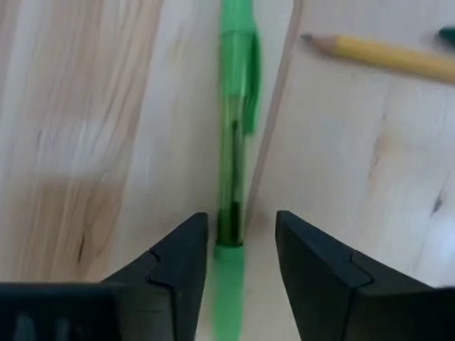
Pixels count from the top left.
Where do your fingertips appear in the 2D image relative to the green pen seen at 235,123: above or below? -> below
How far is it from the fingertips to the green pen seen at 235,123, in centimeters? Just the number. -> 3.7
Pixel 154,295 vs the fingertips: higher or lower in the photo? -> lower
